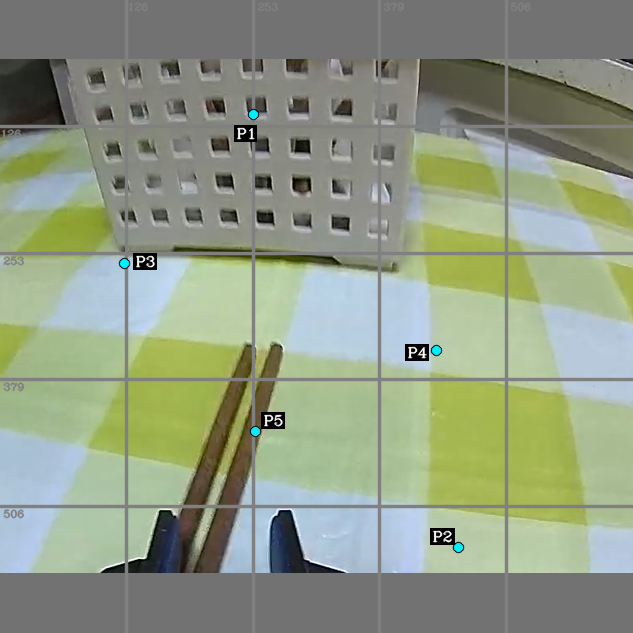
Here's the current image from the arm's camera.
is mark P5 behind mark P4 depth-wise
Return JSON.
{"estimate": false}
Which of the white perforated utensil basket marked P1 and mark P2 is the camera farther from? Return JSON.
{"estimate": "white perforated utensil basket marked P1"}
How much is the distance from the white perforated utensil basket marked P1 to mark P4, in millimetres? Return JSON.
{"estimate_mm": 118}
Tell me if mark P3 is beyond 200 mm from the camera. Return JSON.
{"estimate": true}
